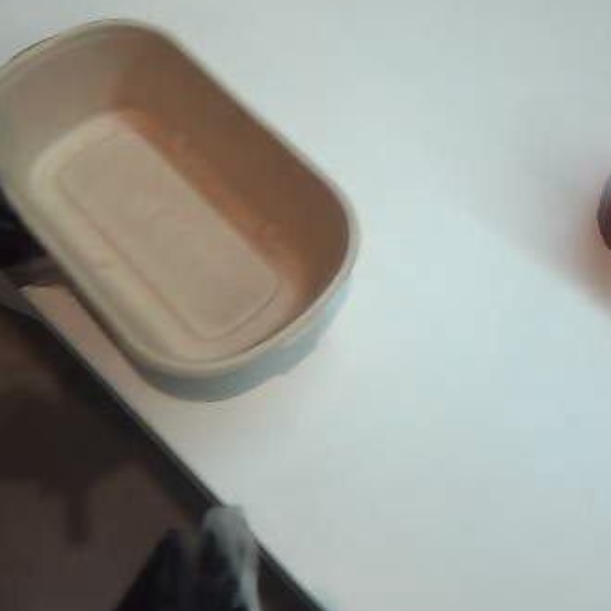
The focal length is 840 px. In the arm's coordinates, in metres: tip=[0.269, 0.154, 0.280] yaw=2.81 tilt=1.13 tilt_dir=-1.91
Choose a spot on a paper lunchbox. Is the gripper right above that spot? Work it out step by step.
Paper lunchbox: at (323, 207)
Spot straight below the gripper: below the picture
Error right in the picture ~ 0.029 m
Error up in the picture ~ 0.194 m
Picture right, in the arm's axes = (cos(yaw), sin(yaw)) = (cos(2.81), sin(2.81)) = (-0.946, 0.326)
Picture up, in the arm's axes = (-sin(yaw), cos(yaw)) = (-0.326, -0.946)
Move = error right * picture right + error up * picture up = 0.029 * (-0.946, 0.326) + 0.194 * (-0.326, -0.946) = (-0.091, -0.174) m
Target = tip + move = (0.269, 0.154) + (-0.091, -0.174) = (0.178, -0.020) m
Length of the move = sqrt((-0.091)**2 + (-0.174)**2) = 0.196 m
Lined up (within 0.02 m)? 0.196 >= 0.02, so no
